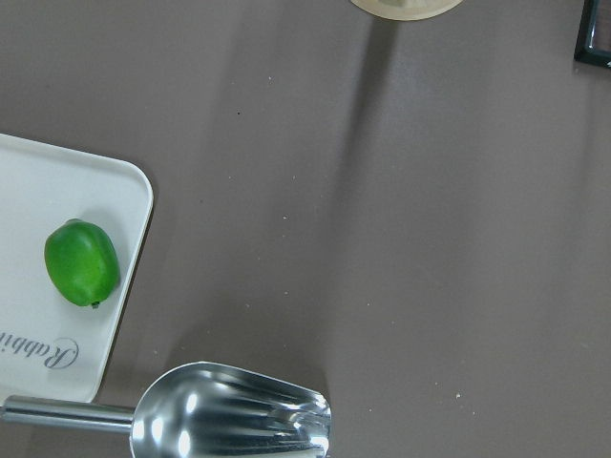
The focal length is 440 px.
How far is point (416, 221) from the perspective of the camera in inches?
14.84

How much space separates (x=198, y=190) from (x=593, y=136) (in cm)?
34.7

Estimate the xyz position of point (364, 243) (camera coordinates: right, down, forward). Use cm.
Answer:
(4.9, 1.4, 37.6)

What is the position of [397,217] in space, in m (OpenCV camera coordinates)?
(0.078, -0.009, 0.378)

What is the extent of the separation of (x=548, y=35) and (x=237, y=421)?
1.393ft

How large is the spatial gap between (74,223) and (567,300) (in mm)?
404

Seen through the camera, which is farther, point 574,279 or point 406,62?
point 406,62

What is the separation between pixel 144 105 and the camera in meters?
0.405

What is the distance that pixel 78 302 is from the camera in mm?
344

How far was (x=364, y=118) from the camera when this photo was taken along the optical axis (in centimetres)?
39.3

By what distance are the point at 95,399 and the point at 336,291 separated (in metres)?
0.219

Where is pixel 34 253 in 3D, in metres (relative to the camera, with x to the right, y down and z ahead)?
(-0.238, 0.023, 0.387)

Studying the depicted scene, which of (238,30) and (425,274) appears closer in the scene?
(425,274)

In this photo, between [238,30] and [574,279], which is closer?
[574,279]

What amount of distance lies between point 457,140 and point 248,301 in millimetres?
229

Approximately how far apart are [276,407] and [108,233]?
0.677 ft

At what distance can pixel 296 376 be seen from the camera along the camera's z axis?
14.28 inches

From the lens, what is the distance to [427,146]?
1.268ft

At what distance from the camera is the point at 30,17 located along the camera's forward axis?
1.394 feet

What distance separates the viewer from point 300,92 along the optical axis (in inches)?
15.74

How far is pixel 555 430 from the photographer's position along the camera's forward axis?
1.136ft
